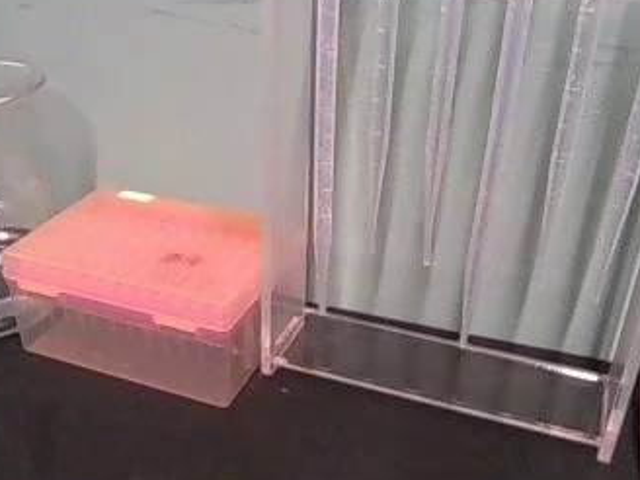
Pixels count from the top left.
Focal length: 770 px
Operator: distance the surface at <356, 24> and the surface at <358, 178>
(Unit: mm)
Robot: 70
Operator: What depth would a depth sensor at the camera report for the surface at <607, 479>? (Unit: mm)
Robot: 298
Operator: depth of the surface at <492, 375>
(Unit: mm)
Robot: 354
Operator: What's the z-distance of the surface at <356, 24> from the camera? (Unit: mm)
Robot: 331
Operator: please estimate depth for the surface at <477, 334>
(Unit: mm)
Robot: 380
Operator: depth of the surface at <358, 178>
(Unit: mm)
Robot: 363
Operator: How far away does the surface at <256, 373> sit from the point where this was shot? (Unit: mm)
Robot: 352
